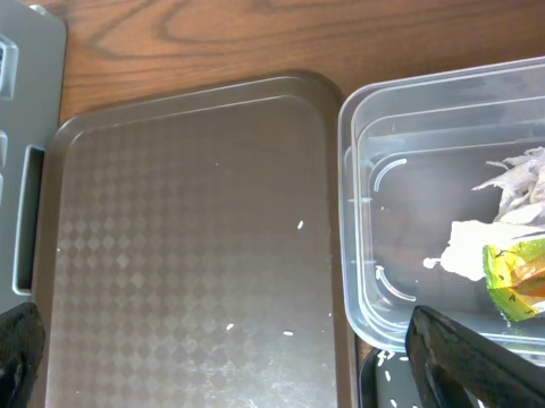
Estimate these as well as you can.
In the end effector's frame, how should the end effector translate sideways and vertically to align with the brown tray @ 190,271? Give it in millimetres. 27 left; 116 down
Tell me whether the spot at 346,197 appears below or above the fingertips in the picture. above
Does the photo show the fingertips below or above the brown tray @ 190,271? below
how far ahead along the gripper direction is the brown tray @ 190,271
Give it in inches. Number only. 7.6
